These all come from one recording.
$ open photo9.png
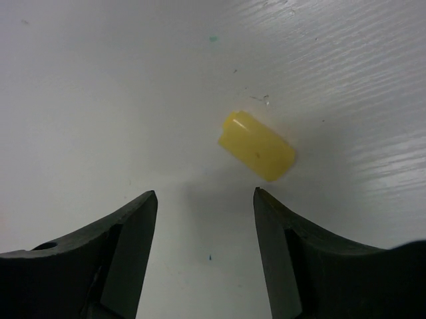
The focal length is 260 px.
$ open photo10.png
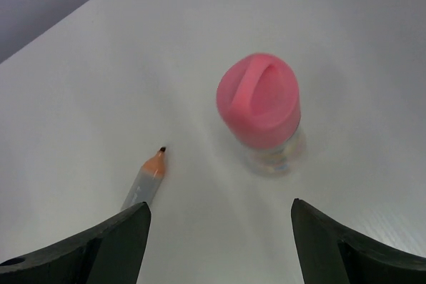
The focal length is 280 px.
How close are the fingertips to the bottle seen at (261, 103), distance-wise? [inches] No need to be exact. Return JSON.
{"estimate_in": 2}
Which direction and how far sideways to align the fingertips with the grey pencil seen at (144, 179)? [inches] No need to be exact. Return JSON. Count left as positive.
{"left_in": 3}
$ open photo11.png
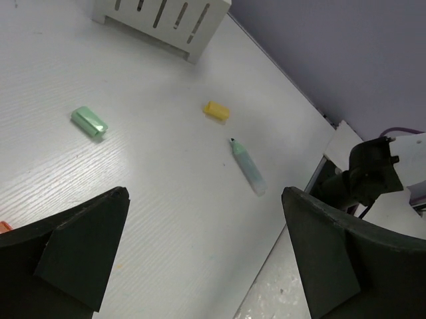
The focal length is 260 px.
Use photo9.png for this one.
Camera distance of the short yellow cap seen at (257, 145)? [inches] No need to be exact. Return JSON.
{"estimate_in": 6}
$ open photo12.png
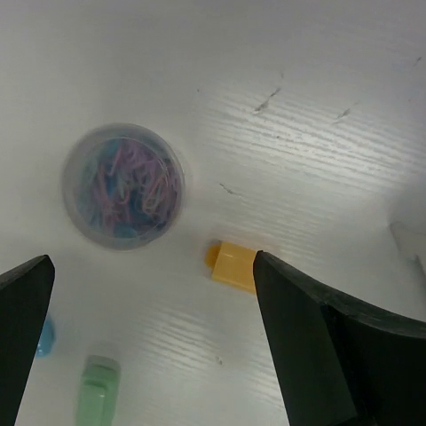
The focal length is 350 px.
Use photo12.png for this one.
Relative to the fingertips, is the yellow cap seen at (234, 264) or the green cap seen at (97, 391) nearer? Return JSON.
{"estimate": "yellow cap"}
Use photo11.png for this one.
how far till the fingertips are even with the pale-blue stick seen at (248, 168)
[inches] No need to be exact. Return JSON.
{"estimate_in": 7}
